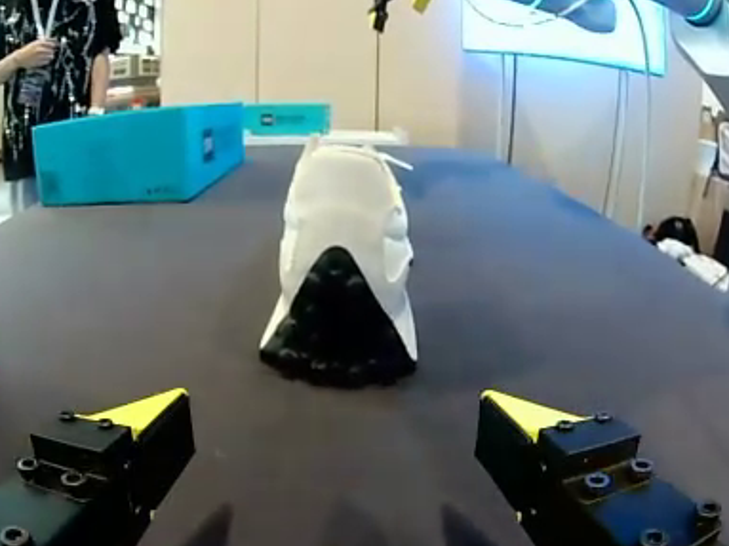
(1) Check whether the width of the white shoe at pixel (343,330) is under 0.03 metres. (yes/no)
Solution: no
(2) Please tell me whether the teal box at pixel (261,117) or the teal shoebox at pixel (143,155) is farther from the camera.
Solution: Of the two, the teal box at pixel (261,117) and the teal shoebox at pixel (143,155), the farther is the teal box.
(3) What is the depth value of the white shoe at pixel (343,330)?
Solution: The white shoe at pixel (343,330) lies at roughly 19.9 centimetres from the camera.
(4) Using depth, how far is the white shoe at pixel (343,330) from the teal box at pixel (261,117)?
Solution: The vector from the white shoe at pixel (343,330) to the teal box at pixel (261,117) has a length of 184.8 centimetres.
